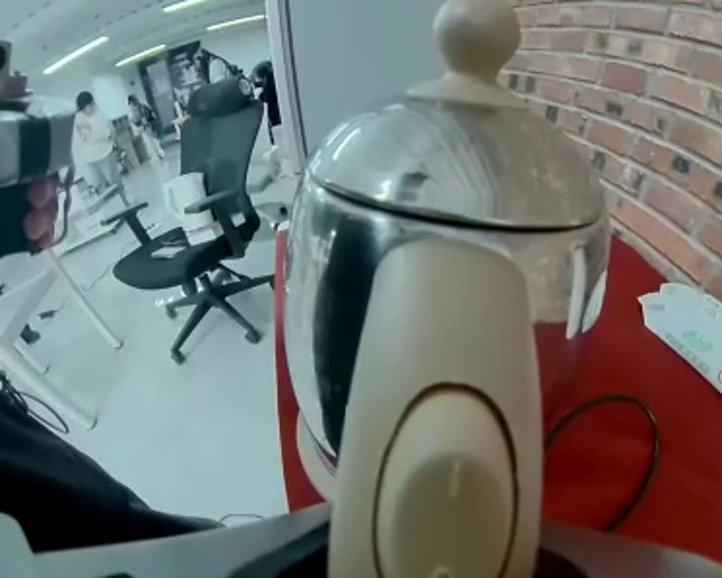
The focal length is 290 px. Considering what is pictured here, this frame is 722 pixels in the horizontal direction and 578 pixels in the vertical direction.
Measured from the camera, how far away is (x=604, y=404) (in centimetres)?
20.4

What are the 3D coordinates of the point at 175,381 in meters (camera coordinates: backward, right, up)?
(-1.209, -0.858, -0.382)

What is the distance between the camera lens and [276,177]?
2171 mm

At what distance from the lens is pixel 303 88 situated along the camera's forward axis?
850mm

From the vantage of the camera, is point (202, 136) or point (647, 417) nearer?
point (647, 417)

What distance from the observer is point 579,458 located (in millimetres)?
172

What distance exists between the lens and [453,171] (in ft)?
0.241

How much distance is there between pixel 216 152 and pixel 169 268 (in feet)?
2.157

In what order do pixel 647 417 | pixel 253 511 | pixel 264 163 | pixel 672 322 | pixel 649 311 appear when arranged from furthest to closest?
pixel 264 163, pixel 253 511, pixel 649 311, pixel 672 322, pixel 647 417

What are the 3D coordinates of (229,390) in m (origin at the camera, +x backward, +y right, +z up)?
(-1.134, -0.554, -0.400)

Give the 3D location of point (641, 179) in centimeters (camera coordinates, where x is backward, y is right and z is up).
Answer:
(-38.2, 48.4, 22.7)

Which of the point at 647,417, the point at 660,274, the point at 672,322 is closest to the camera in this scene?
the point at 647,417

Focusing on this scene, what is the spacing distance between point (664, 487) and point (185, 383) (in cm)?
151.7

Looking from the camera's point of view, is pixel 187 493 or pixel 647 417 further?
pixel 187 493

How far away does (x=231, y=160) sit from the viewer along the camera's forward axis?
4.355 ft

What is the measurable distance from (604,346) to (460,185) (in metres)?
0.321

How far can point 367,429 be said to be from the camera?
5.9 centimetres

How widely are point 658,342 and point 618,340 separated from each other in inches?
2.62

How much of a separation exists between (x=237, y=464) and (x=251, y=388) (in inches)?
12.28

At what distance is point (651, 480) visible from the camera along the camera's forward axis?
138 mm

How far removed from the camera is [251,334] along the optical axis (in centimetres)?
131.0

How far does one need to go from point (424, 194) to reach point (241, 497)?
1.092 metres

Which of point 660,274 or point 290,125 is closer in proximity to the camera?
point 660,274
